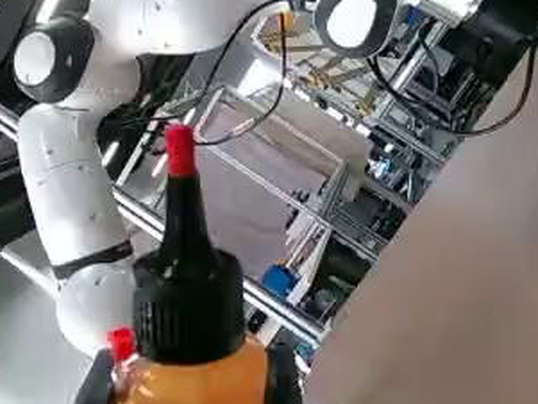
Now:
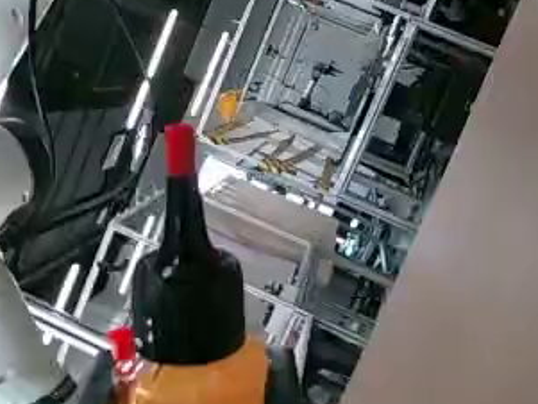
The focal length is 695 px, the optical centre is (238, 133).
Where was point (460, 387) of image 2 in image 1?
[448, 299]
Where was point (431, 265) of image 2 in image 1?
[448, 199]
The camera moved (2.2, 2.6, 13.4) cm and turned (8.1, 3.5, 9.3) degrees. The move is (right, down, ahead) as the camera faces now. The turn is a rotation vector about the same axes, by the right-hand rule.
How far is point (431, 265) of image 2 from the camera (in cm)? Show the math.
Match in image 1: (448, 199)
Lens distortion: small
Without the rotation = (448, 199) rotated by (-8.1, -3.5, -9.3) degrees = (422, 266)
Disparity in x = 422 - 431 = -9 px, too small to triangulate
Depth: about 103.5 cm
